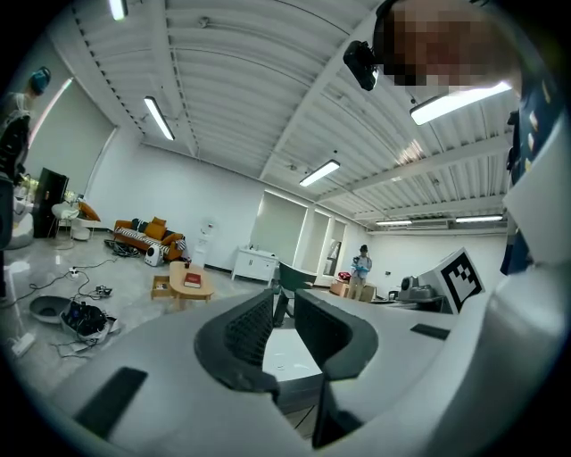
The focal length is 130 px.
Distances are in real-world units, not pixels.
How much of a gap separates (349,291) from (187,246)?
442.7 centimetres

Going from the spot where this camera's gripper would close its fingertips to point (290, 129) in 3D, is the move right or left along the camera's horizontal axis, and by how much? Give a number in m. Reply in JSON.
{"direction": "right", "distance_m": 0.101}

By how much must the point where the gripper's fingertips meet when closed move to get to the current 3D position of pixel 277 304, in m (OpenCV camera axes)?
(-0.035, 0.357, 0.527)

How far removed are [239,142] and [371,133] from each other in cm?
244.1

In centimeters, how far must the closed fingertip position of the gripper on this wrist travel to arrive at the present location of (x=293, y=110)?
218.5

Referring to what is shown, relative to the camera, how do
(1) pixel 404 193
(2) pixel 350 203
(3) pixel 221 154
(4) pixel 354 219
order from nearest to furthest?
1. (1) pixel 404 193
2. (3) pixel 221 154
3. (2) pixel 350 203
4. (4) pixel 354 219

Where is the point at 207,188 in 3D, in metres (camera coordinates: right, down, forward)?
(-2.053, -1.003, 3.309)

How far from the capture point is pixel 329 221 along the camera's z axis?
489.5cm

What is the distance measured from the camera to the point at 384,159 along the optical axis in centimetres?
184.7

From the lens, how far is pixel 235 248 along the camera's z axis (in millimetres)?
3550

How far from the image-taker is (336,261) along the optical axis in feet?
16.497

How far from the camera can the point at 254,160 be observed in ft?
10.178

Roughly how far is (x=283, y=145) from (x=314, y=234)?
3150 millimetres

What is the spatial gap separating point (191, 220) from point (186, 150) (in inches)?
76.28

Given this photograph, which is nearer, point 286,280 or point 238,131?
point 238,131

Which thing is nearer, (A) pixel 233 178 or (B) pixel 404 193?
(B) pixel 404 193

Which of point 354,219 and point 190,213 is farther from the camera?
point 354,219

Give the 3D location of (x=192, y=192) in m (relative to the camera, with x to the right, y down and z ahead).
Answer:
(-2.427, -0.891, 3.148)

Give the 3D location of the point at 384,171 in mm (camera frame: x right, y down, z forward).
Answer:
(1943, -1039, 2134)

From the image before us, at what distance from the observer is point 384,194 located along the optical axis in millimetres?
2818

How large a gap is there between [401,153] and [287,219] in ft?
10.997

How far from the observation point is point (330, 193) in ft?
12.234

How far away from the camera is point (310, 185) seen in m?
3.718

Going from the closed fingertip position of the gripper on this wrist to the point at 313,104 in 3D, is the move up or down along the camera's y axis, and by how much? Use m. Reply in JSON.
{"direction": "up", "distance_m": 1.598}

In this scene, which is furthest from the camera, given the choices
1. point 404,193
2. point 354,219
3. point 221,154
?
point 354,219

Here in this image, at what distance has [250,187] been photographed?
377.6 centimetres

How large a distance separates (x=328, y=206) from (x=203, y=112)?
4.267 metres
